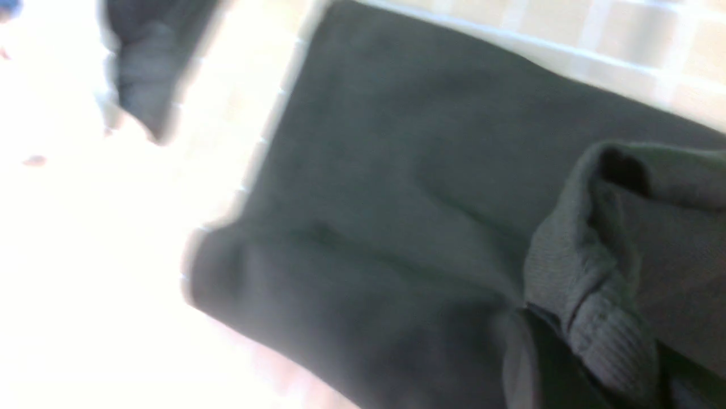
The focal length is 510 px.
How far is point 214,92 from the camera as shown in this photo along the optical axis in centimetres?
40.2

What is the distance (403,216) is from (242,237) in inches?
4.62

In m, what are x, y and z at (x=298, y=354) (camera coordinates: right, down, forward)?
(-0.047, 0.089, 0.326)

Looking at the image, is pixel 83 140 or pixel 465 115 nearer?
pixel 465 115

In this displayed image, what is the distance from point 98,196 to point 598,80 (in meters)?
0.391

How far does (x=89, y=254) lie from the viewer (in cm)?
42.6

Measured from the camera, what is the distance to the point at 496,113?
0.321m

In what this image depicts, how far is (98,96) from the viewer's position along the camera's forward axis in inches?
16.92

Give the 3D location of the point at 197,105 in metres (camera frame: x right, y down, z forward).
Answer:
(-0.139, -0.085, 0.408)

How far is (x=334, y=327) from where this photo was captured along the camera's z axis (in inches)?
12.36

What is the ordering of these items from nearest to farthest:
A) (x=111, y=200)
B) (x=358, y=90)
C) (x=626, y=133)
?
(x=626, y=133), (x=358, y=90), (x=111, y=200)

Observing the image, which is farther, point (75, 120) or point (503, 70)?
point (75, 120)

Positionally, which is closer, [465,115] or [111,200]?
[465,115]

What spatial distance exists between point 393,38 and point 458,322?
7.59 inches

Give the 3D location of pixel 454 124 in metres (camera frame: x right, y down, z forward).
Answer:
(0.052, -0.057, 0.328)

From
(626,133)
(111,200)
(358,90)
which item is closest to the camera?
(626,133)

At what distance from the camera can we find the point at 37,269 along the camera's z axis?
1.462 ft

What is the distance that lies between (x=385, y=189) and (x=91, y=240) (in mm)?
262

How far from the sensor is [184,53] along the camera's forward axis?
16.40 inches

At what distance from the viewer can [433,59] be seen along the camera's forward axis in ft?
1.100

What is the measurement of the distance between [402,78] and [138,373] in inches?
11.37

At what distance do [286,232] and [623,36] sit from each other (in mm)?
242

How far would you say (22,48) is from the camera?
1.518 feet
